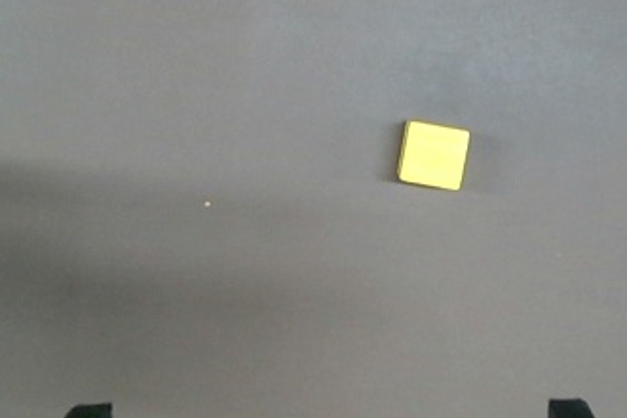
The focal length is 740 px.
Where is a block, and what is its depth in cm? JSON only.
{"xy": [434, 156], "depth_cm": 59.5}
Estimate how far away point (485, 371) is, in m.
0.66
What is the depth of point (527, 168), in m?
0.65
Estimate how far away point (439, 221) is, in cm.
64.7
